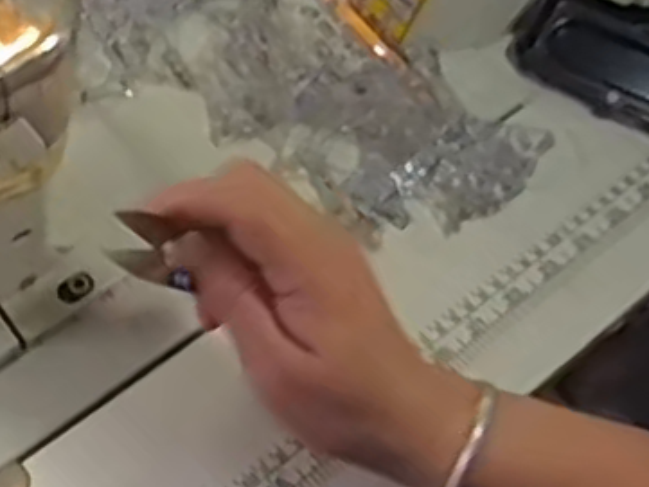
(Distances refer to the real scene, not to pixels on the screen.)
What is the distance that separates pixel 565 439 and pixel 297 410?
10.5cm

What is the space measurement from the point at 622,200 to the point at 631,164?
0.091ft

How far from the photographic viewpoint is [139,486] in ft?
1.520

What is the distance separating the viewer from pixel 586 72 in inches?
23.72

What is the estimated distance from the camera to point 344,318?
0.376 m

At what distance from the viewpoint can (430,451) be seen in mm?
384

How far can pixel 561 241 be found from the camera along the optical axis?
0.552 metres

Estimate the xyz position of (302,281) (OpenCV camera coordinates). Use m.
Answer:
(-0.008, 0.013, 0.369)

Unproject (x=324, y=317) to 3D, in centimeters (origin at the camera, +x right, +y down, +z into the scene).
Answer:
(-0.1, 2.5, 37.0)

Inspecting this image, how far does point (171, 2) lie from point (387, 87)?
0.389ft

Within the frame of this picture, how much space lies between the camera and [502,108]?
60.0cm

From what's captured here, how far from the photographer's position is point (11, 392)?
0.462m

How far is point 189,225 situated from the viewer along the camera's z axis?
1.194 feet

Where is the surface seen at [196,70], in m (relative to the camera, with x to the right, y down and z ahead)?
(-0.067, -0.090, 0.556)

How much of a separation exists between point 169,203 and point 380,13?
25.1 cm

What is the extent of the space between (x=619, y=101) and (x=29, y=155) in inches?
13.74

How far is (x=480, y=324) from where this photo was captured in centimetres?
52.0

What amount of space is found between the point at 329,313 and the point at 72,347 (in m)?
0.157
